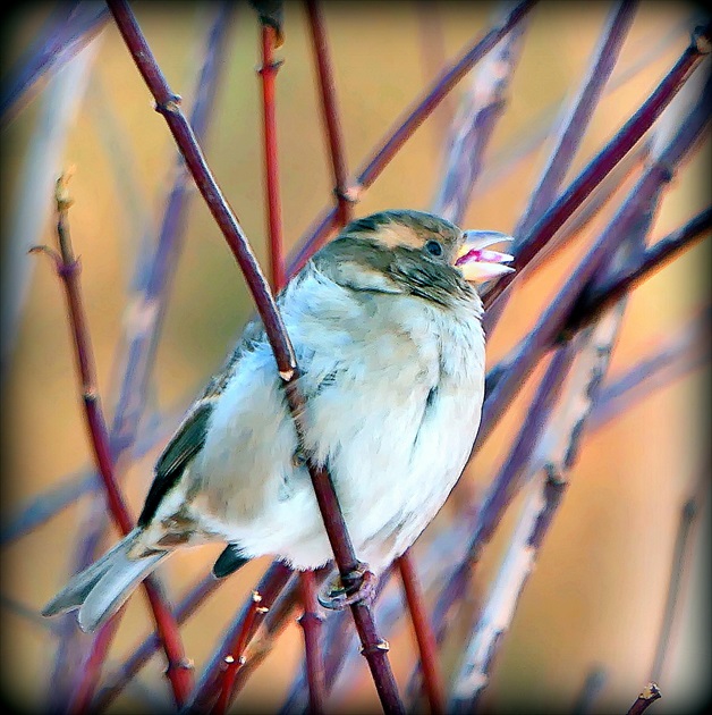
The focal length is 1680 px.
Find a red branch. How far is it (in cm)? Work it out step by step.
Position in the image: (104, 453)
Endpoints: (59, 181), (177, 703)
Size in the image = sqrt((177 - 59)**2 + (703 - 181)**2) = 535 px
Actual size ~ 12.6 cm
Distance = focal length * actual size / size in the image = 1680 * 12.6 / 535 = 39.6 cm
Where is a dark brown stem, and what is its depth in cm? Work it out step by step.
Position in the image: (603, 163)
Endpoints: (485, 329), (708, 27)
Size in the image = sqrt((708 - 485)**2 + (329 - 27)**2) = 375 px
Actual size ~ 8.9 cm
Distance = focal length * actual size / size in the image = 1680 * 8.9 / 375 = 39.9 cm
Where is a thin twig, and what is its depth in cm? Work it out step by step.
Position in the image: (592, 262)
Endpoints: (476, 446), (711, 85)
Size in the image = sqrt((711 - 476)**2 + (446 - 85)**2) = 431 px
Actual size ~ 10.7 cm
Distance = focal length * actual size / size in the image = 1680 * 10.7 / 431 = 41.7 cm
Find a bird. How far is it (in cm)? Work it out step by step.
Position in the image: (353, 413)
Endpoints: (84, 628), (506, 236)
Size in the image = sqrt((506 - 84)**2 + (628 - 236)**2) = 576 px
Actual size ~ 16.2 cm
Distance = focal length * actual size / size in the image = 1680 * 16.2 / 576 = 47.2 cm
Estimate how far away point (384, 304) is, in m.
0.479
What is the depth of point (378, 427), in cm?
45.6
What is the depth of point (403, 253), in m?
0.510
